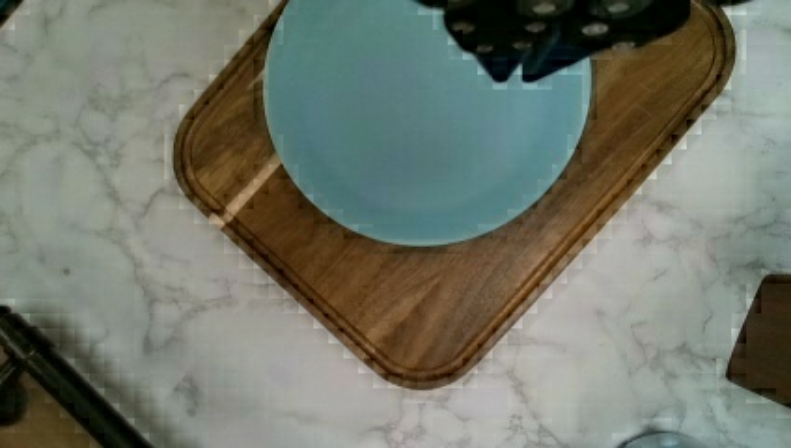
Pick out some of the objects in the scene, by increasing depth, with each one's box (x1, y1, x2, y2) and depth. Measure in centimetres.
- black metal bar: [0, 306, 151, 448], 40.0 cm
- wooden cutting board: [726, 274, 791, 407], 41.2 cm
- wooden cutting board: [173, 2, 735, 388], 45.6 cm
- light blue plate: [265, 0, 591, 246], 46.3 cm

